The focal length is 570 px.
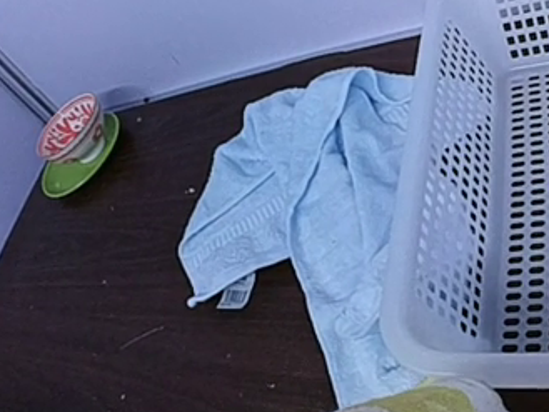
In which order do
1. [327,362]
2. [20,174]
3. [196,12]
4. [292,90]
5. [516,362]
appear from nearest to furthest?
[516,362], [327,362], [292,90], [196,12], [20,174]

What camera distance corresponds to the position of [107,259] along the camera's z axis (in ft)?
2.074

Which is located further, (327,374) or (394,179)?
(394,179)

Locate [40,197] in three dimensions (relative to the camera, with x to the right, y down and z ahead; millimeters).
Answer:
(-352, -9, 806)

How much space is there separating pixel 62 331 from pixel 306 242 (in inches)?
12.30

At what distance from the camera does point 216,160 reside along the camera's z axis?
59.9 cm

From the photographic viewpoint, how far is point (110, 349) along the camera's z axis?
54.3cm

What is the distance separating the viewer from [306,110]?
0.540 meters

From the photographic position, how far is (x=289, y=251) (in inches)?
18.78

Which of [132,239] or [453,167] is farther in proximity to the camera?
[132,239]

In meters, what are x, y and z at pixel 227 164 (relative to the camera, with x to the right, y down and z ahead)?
(-0.049, -0.043, 0.587)

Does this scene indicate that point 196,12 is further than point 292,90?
Yes

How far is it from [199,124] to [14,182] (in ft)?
1.280

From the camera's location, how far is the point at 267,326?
0.465 metres

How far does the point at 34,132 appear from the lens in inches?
35.99

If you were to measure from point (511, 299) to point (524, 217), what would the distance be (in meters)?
0.066

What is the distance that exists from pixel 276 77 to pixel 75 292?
1.142 feet

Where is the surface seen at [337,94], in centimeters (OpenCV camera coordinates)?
(5.9, -10.4, 52.0)

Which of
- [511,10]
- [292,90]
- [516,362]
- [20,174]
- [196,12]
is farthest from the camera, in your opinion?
[20,174]

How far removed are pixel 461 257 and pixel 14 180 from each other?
763 millimetres

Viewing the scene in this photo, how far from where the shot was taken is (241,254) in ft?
1.654

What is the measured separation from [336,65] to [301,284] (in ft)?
0.910

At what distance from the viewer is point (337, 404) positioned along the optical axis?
0.391 meters
